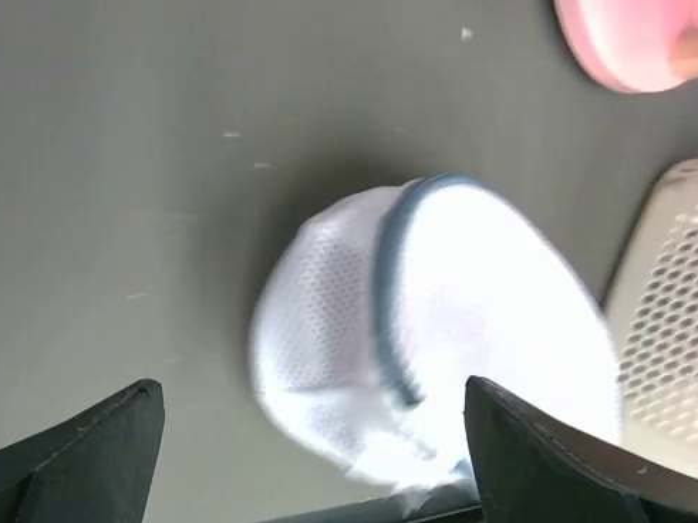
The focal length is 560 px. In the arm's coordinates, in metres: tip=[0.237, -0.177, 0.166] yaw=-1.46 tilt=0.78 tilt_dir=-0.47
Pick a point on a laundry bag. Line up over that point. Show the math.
Laundry bag: at (415, 289)
Going straight down, the gripper lands at: (172, 295)
Gap right in the picture ≈ 0.076 m
Gap up in the picture ≈ 0.012 m
Picture right, in the arm's axes = (cos(yaw), sin(yaw)) = (cos(-1.46), sin(-1.46)) = (0.111, -0.994)
Picture up, in the arm's axes = (-sin(yaw), cos(yaw)) = (0.994, 0.111)
Move = gap right * picture right + gap up * picture up = 0.076 * (0.111, -0.994) + 0.012 * (0.994, 0.111) = (0.020, -0.074) m
Target = tip + move = (0.237, -0.177) + (0.020, -0.074) = (0.257, -0.251) m
Length of the move = sqrt(0.020^2 + (-0.074)^2) = 0.077 m
Lined up before the move (within 0.02 m)? 0.077 >= 0.02, so no
